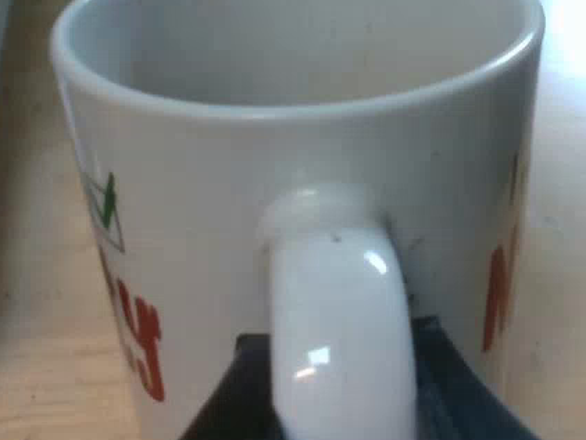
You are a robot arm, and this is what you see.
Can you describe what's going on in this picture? A glossy white mug is seen very close up, with its handle pointing toward the camera and bits of red and green print on its sides. Dark shapes show on either side of the handle near the bottom, and a light brown, wood-like surface lies behind it.
how far between the surface at (142, 38) and the white mug at (292, 128)
[meters] Number only. 0.064
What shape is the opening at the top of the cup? The opening is round, looking like an oval from this angle.
Which lies at a shorter distance from the camera: the surface at (279, 267) or the surface at (481, 271)? surface at (279, 267)
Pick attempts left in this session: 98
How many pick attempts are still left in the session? 98 pick attempts
Tell me the distance from the viewpoint to the surface at (375, 418). [meters] Number only. 0.088
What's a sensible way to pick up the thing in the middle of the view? Grip it firmly by the handle and keep it upright so it doesn't slip or get knocked.
Given 0.08 m, is the white mug at (292, 128) nearer the camera than that? (Y/N) N
